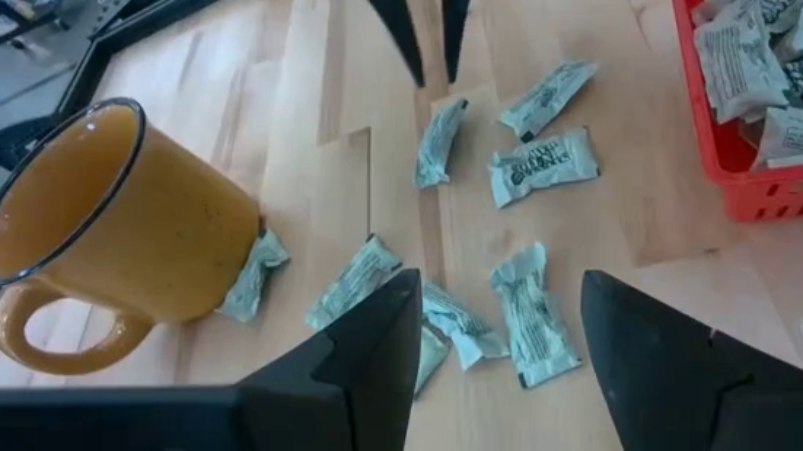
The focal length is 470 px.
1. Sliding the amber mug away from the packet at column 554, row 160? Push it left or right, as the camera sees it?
left
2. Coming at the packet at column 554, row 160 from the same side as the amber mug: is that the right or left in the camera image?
left
